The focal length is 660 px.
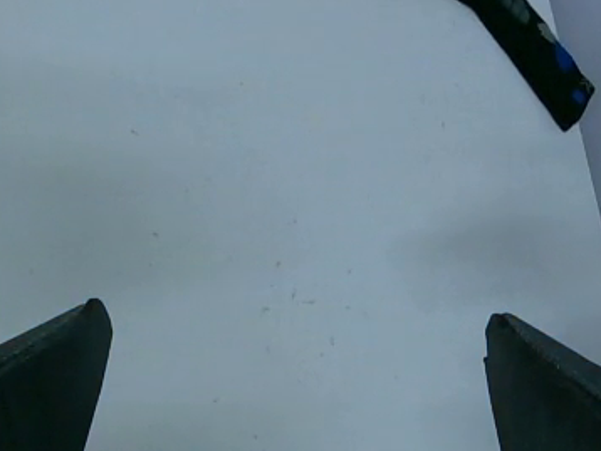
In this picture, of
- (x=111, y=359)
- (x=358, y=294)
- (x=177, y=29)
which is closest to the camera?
(x=111, y=359)

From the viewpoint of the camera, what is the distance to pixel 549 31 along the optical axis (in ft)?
2.64

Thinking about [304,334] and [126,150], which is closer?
[126,150]

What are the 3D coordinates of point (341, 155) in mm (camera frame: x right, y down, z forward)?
(37, -63, 591)

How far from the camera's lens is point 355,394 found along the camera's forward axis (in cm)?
54.3

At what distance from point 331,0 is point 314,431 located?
392 millimetres

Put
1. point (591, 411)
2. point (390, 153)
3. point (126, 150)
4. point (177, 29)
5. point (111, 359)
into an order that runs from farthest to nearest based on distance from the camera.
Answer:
point (390, 153)
point (177, 29)
point (126, 150)
point (111, 359)
point (591, 411)

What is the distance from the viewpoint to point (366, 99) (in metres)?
0.62

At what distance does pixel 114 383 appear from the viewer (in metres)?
0.43

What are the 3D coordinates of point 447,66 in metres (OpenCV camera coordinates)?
(0.158, -0.171, 0.704)

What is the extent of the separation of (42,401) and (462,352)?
1.825ft

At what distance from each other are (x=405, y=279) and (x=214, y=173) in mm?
207

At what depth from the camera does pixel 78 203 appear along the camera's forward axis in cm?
44.5

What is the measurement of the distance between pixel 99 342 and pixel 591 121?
847 millimetres

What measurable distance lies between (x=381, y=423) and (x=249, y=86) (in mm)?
305

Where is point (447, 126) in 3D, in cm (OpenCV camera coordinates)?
(15.3, -10.3, 68.3)

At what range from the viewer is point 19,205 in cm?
42.4

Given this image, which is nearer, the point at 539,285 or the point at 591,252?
the point at 539,285

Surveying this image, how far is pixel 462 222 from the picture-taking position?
0.67 m

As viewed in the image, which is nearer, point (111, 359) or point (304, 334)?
point (111, 359)

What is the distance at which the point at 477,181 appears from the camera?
2.275 feet

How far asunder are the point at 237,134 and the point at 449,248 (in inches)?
9.74

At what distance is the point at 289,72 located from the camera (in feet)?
1.89
